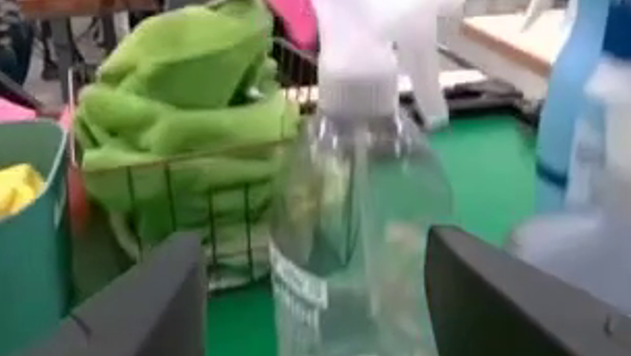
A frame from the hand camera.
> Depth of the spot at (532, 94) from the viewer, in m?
0.84
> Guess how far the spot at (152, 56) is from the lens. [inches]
18
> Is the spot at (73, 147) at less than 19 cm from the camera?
No
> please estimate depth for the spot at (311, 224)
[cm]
28
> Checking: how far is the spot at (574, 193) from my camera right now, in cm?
36
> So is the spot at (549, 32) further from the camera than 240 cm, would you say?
No
